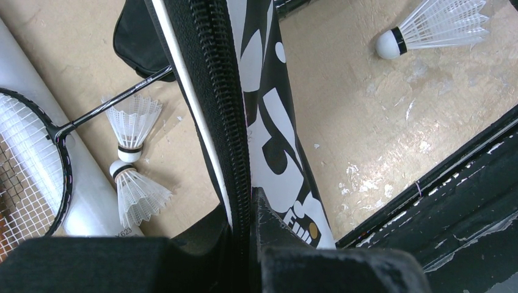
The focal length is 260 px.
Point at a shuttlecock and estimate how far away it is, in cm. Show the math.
Position in the image: (443, 24)
Endpoints: (381, 34), (484, 15)
Size in the image = √((484 - 381)² + (34 - 15)²) = 105 px
Physical size ≈ 9.3 cm
Distance = focal length · physical size / size in the image = 260 · 9.3 / 105 = 23.0 cm
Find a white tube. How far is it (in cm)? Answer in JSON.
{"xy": [92, 217], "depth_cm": 29.4}
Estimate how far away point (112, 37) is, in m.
0.320
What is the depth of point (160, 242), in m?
0.034
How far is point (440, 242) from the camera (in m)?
0.270
